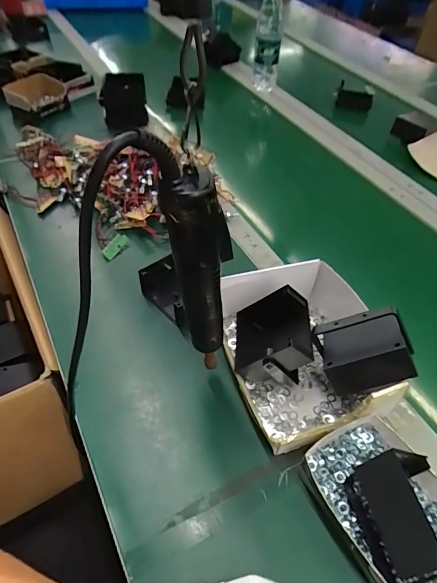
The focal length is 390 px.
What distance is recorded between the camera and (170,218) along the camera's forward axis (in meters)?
0.260

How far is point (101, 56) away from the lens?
111.8 cm

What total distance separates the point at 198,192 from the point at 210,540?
0.995 ft

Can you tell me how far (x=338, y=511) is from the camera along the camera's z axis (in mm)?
348

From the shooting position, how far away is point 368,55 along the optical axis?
1.288 meters

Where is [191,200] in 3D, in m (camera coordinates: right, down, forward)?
(-0.017, -0.057, 0.250)

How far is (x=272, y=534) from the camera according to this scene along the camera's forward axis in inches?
13.82

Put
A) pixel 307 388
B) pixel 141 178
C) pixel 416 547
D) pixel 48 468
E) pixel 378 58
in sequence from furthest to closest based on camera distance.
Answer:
1. pixel 378 58
2. pixel 141 178
3. pixel 48 468
4. pixel 307 388
5. pixel 416 547

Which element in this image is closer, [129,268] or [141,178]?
[129,268]

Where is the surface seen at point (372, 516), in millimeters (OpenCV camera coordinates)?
(141, 206, 344)

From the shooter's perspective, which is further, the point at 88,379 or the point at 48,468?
the point at 48,468

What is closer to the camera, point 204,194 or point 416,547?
point 204,194

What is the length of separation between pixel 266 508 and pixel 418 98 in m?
1.231

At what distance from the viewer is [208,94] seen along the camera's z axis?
3.803 feet

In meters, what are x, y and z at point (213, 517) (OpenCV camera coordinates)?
(-0.005, 0.211, 0.359)

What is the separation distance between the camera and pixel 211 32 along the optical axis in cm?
109.1

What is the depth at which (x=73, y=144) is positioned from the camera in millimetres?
723

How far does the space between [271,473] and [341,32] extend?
59.08 inches

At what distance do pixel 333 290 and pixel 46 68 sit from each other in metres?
0.820

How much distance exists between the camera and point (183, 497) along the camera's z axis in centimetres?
37.0

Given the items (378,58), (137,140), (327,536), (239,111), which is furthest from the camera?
(378,58)

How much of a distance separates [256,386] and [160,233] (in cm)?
29.6

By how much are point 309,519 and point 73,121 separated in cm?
82.4
